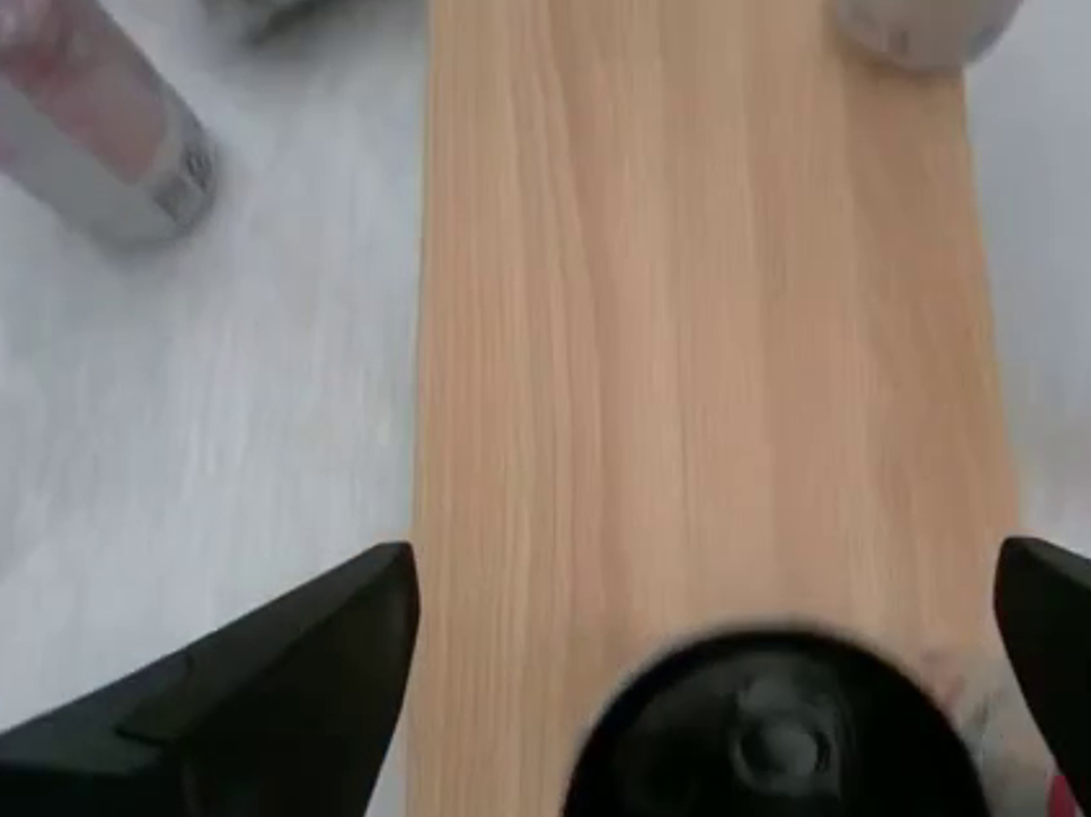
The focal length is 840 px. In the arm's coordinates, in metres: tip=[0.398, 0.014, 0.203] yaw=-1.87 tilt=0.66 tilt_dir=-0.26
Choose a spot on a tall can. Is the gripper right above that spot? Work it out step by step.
Tall can: pixel (14, 63)
Where the gripper would land: (675, 668)
Error right in the picture ≈ -0.193 m
Error up in the picture ≈ 0.163 m
Picture right, in the arm's axes = (cos(yaw), sin(yaw)) = (cos(-1.87), sin(-1.87)) = (-0.295, -0.956)
Picture up, in the arm's axes = (-sin(yaw), cos(yaw)) = (0.956, -0.295)
Move = error right × picture right + error up × picture up = -0.193 × (-0.295, -0.956) + 0.163 × (0.956, -0.295) = (0.213, 0.136) m
Target = tip + move = (0.398, 0.014) + (0.213, 0.136) = (0.611, 0.150) m
Distance to move = √(0.213² + 0.136²) = 0.253 m
Lined up (within 0.02 m)? 0.253 ≥ 0.02, so no
